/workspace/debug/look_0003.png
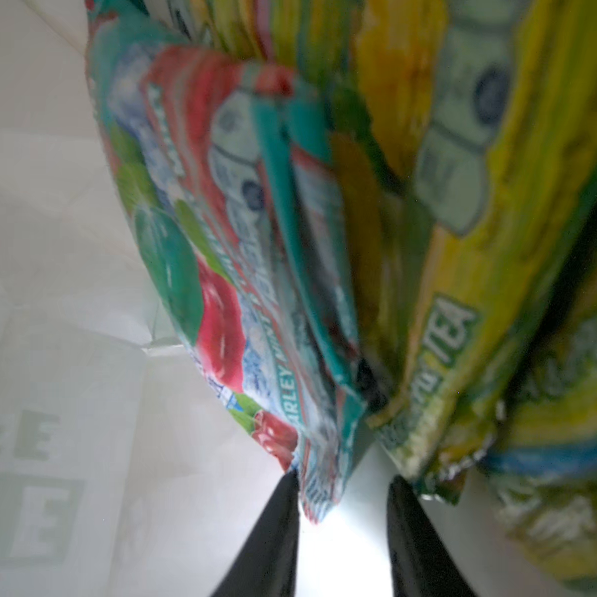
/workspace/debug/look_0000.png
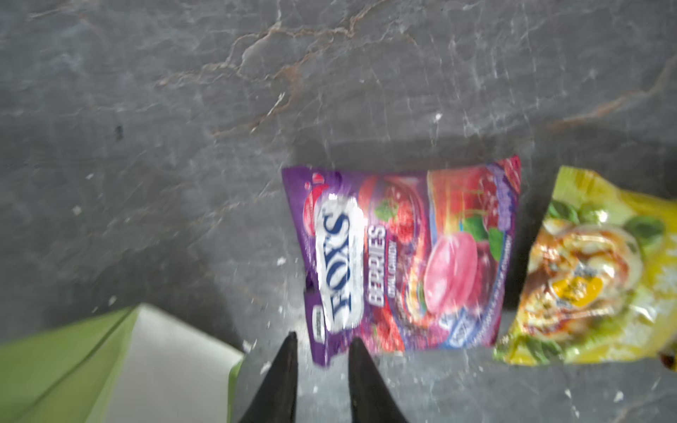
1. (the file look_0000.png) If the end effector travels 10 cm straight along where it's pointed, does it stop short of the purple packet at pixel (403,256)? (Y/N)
N
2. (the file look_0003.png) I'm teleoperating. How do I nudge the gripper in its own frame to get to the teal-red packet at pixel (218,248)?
2.7 cm to the left, 6.3 cm up and 1.2 cm forward from the fingertips.
